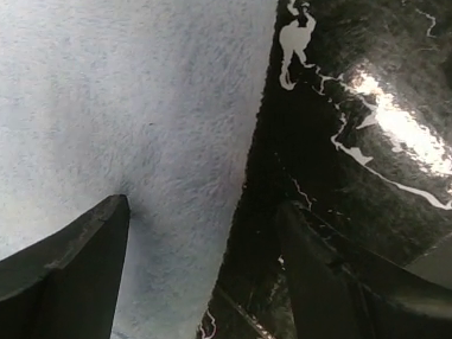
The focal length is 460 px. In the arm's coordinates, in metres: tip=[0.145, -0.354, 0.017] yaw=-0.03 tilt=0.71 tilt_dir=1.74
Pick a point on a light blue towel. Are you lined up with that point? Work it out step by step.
Light blue towel: at (50, 32)
Going straight down, the gripper lands at: (203, 214)
Offset right in the picture ≈ -0.048 m
Offset up in the picture ≈ 0.057 m
Picture right, in the arm's axes = (cos(yaw), sin(yaw)) = (cos(-0.03), sin(-0.03)) = (1.000, -0.030)
Picture up, in the arm's axes = (-sin(yaw), cos(yaw)) = (0.030, 1.000)
Move = offset right × picture right + offset up × picture up = -0.048 × (1.000, -0.030) + 0.057 × (0.030, 1.000) = (-0.046, 0.058) m
Goal = tip + move = (0.145, -0.354) + (-0.046, 0.058) = (0.099, -0.296) m
Distance to move = √((-0.046)² + 0.058²) = 0.074 m
Lined up (within 0.02 m)? 0.074 ≥ 0.02, so no
